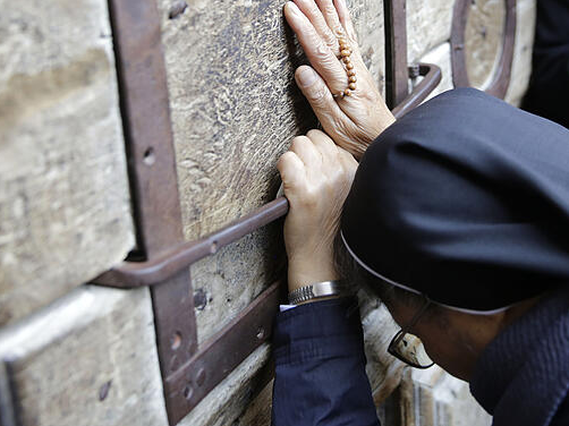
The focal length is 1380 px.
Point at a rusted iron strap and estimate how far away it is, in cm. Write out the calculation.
Location: (235, 227)
Edge pixels: (99, 284), (439, 81)
Span in the image = sqrt((439 - 99)^2 + (284 - 81)^2) = 396 px
Actual span: about 32.7 cm
Depth = focal length * actual span / span in the image = 1380 * 32.7 / 396 = 114.0 cm
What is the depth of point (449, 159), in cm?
115.8
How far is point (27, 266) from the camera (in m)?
1.029
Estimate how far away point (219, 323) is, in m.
1.244
